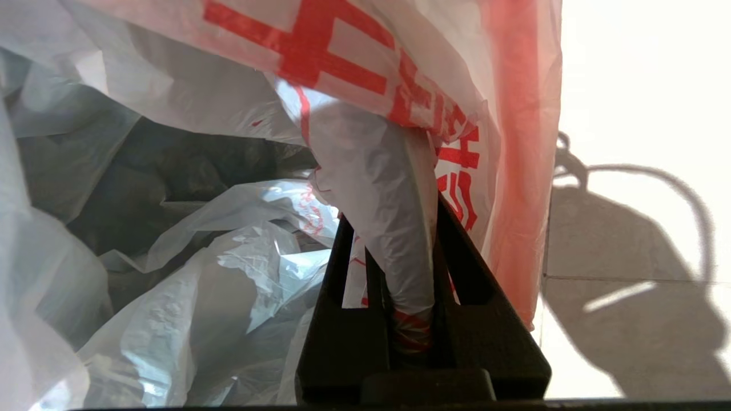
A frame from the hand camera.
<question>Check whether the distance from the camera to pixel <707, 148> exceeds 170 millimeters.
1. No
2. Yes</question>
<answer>2.</answer>
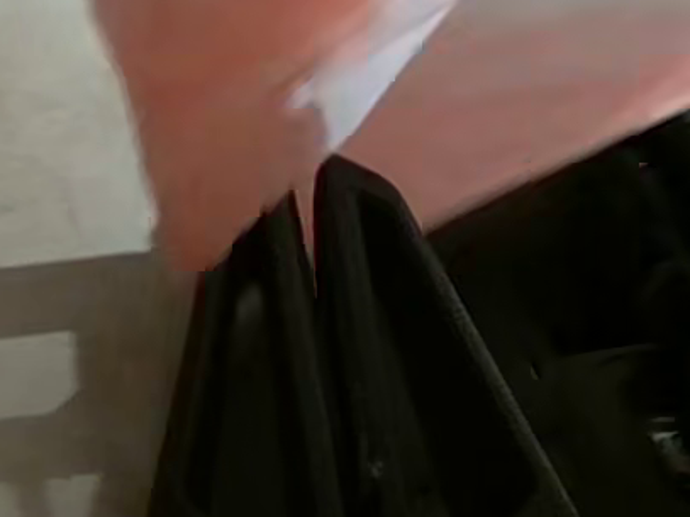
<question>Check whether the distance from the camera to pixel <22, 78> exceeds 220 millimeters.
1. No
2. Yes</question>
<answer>2.</answer>
